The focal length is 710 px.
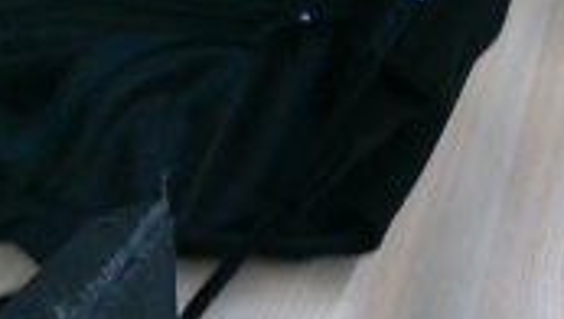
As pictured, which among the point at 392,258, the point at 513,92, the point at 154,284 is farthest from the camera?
the point at 513,92

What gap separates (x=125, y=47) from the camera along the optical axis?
0.788ft

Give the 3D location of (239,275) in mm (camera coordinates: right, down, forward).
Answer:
(-11, 32, 194)

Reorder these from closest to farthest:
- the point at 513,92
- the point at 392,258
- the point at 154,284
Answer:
the point at 154,284
the point at 392,258
the point at 513,92

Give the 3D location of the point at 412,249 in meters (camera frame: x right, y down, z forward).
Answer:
(0.037, 0.025, 0.197)

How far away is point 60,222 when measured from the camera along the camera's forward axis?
0.20 m

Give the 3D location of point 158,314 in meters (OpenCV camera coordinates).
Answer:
(-0.016, 0.020, 0.092)

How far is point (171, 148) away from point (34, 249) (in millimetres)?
48

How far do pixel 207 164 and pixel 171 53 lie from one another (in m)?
0.05

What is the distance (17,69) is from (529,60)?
0.17 m

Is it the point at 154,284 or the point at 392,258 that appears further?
the point at 392,258

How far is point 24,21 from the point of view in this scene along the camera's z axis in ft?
0.82

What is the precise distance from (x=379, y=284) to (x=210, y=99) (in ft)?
0.27

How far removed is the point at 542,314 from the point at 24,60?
0.18 m

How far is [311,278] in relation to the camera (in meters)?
0.19

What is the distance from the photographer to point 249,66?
234mm

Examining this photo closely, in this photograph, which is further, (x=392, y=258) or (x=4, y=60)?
(x=4, y=60)

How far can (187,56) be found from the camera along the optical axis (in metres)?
0.24

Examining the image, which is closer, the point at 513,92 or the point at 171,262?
the point at 171,262

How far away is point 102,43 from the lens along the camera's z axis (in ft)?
0.79

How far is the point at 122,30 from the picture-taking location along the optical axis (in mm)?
246

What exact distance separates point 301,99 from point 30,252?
0.09 metres

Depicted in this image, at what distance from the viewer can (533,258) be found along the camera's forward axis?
193 millimetres
